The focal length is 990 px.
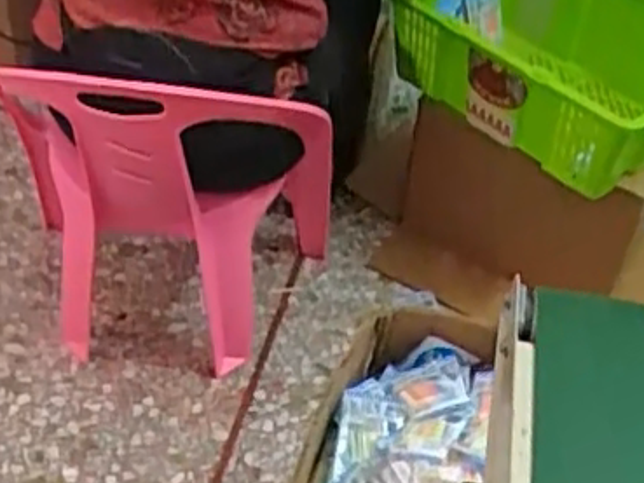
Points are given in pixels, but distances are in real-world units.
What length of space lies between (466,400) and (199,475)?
20.94 inches

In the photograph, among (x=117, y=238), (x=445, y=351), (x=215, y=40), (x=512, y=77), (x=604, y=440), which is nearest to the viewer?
(x=604, y=440)

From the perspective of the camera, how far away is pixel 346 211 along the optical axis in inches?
72.23

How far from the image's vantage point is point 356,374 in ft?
3.503

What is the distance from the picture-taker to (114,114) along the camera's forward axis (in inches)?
43.83

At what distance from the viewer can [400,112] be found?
2.143m

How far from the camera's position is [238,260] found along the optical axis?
1477mm

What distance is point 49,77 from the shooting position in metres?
1.079

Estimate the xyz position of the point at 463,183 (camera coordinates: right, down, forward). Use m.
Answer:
(0.244, -0.098, 1.704)

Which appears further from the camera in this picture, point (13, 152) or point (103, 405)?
point (13, 152)

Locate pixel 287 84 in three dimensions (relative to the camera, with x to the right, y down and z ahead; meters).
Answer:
(-0.045, -0.204, 1.307)

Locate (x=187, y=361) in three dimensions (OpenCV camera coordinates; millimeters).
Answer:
(-211, 190, 1561)

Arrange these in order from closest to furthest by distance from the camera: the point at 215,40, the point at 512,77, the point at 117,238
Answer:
the point at 215,40, the point at 512,77, the point at 117,238

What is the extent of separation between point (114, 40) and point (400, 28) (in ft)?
1.956

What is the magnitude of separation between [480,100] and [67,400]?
78.0 centimetres

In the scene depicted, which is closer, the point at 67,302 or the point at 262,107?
the point at 262,107

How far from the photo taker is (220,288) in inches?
58.53

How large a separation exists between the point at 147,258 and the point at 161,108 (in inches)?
25.81

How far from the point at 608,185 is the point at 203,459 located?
728 mm

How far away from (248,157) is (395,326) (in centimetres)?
32.9

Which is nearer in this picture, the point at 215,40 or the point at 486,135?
the point at 215,40

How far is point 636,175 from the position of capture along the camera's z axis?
1.575 meters

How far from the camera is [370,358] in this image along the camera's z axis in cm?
113.4
